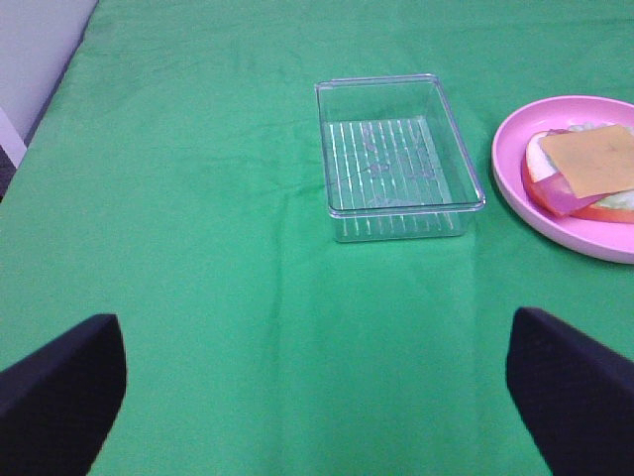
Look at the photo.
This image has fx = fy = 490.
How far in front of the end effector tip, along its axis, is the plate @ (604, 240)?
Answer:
297mm
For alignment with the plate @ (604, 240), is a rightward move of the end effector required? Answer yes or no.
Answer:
Yes
